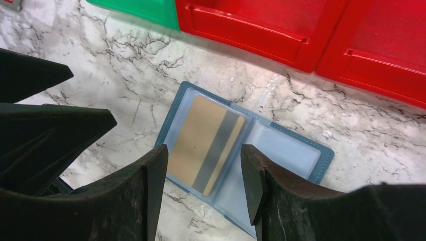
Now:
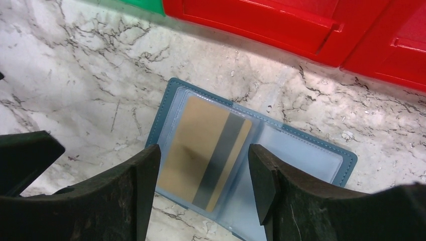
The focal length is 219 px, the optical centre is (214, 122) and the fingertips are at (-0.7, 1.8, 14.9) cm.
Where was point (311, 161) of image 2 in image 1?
[295, 155]
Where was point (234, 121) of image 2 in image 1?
[230, 117]
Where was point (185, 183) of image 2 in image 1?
[187, 169]
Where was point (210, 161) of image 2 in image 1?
[209, 150]
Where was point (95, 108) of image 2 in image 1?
[122, 104]
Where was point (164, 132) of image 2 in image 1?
[173, 125]
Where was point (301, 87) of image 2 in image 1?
[288, 92]
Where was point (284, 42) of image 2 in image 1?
[268, 53]
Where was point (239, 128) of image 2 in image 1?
[234, 123]
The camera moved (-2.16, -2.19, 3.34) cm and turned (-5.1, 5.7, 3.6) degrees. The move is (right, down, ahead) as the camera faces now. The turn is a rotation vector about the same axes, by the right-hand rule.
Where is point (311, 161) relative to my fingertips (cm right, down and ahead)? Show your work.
Same point in image 1: (295, 155)
Lens distortion: small
Without the rotation = (295, 155) rotated by (5.1, -5.7, -3.6) degrees = (272, 130)
Disparity in x = 272 - 311 = -39 px
Pixels from centre = 272 - 214 = 58 px
Depth = (focal length × move right - pixels from centre × move ahead) / disparity = (219 × (-2.16) - 58 × 3.34) / (-39) = (-473.04 - 193.72) / (-39) = -666.76 / (-39) = 17.1 cm
Right of the camera = (x - centre x) × depth / focal length = (311 - 214) × 17.1 / 219 = 7.6 cm
Down from the camera = (y - centre y) × depth / focal length = (161 - 122) × 17.1 / 219 = 3.0 cm
From the fingertips = (right, down, depth) - fingertips = (7.6, 3.0, 17.1) - (-0.7, 1.8, 14.9) = (8.3, 1.2, 2.2) cm
Between the fingers? no
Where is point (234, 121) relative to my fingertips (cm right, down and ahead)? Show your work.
Same point in image 1: (230, 117)
Lens distortion: small
Without the rotation = (230, 117) rotated by (5.1, -5.7, -3.6) degrees = (207, 97)
Disparity in x = 207 - 234 = -27 px
Pixels from centre = 207 - 214 = -7 px
Depth = (focal length × move right - pixels from centre × move ahead) / disparity = (219 × (-2.16) - (-7) × 3.34) / (-27) = (-473.04 - (-23.38)) / (-27) = -449.66 / (-27) = 16.7 cm
Right of the camera = (x - centre x) × depth / focal length = (234 - 214) × 16.7 / 219 = 1.5 cm
Down from the camera = (y - centre y) × depth / focal length = (121 - 122) × 16.7 / 219 = -0.1 cm
From the fingertips = (right, down, depth) - fingertips = (1.5, -0.1, 16.7) - (-0.7, 1.8, 14.9) = (2.2, -1.9, 1.8) cm
Between the fingers? no
